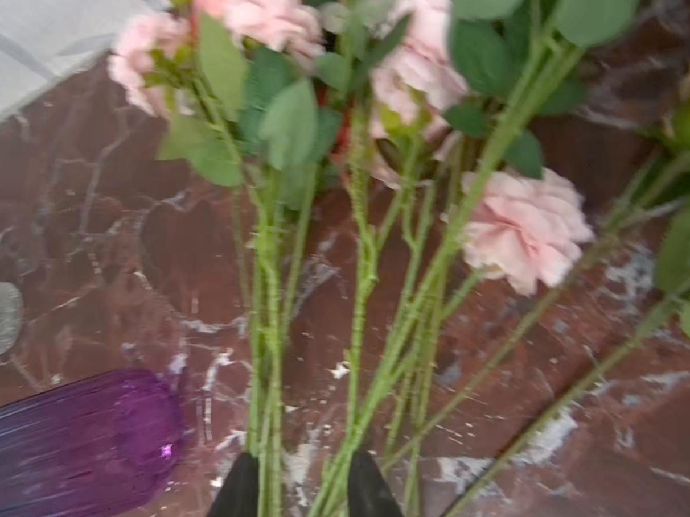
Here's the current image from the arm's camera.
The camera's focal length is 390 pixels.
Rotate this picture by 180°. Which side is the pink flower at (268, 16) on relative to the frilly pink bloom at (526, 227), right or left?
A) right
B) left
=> A)
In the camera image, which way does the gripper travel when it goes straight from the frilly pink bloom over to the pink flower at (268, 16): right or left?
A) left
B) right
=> A)
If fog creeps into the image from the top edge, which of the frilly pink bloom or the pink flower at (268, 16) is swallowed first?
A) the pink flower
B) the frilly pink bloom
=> A)
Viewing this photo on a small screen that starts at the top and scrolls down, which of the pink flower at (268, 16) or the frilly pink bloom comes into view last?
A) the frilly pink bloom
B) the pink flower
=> A)
